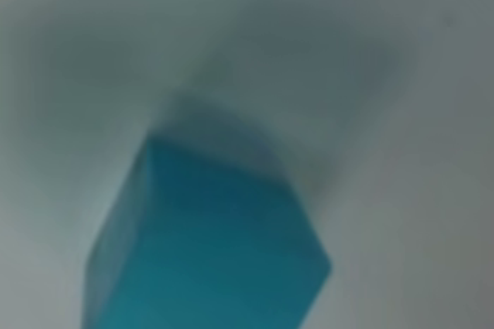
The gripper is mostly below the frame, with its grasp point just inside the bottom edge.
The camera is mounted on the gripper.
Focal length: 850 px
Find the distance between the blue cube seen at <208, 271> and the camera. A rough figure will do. That's 16 cm.
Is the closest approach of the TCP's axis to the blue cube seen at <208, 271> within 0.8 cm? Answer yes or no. no
